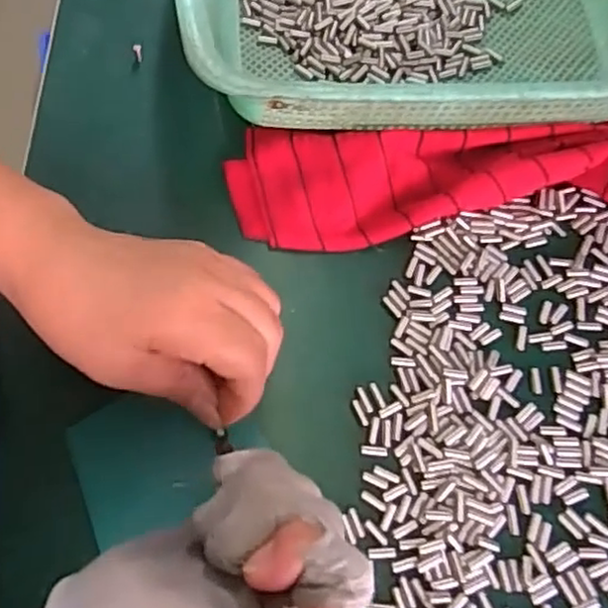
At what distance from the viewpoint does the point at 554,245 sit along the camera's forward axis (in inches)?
16.20

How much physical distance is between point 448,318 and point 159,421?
0.165 meters

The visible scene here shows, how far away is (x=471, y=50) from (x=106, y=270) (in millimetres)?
284

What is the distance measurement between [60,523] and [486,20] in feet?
1.287

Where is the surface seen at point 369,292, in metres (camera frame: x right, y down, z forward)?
(0.035, -0.009, 0.394)

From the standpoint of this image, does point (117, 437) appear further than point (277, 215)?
No

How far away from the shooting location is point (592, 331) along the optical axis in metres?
0.400

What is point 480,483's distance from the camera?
0.368 m

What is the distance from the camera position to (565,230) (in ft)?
1.360

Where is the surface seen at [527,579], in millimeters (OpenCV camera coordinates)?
(102, 125, 362)

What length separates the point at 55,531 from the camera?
1.106 feet

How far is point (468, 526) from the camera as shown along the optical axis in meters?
0.364

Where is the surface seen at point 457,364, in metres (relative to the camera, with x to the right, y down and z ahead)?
(0.080, 0.029, 0.384)

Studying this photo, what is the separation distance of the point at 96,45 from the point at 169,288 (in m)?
0.211

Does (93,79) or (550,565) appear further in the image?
(93,79)

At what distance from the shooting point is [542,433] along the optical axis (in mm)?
382

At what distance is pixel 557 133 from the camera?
0.399 meters

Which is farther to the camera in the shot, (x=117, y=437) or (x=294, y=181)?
(x=294, y=181)

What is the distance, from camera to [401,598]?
0.355 m

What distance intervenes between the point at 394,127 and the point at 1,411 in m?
0.264

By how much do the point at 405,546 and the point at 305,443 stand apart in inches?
2.57
